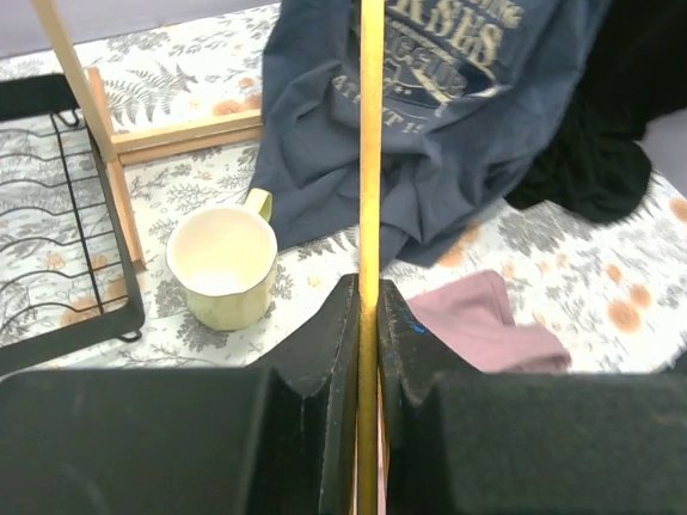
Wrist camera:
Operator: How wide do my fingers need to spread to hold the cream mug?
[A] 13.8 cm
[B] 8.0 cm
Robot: B
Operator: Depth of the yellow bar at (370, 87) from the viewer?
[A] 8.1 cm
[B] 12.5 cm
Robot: B
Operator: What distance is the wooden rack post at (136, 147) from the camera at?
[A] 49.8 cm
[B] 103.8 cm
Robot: A
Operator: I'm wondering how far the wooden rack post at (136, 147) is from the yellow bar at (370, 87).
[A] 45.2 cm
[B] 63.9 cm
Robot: A
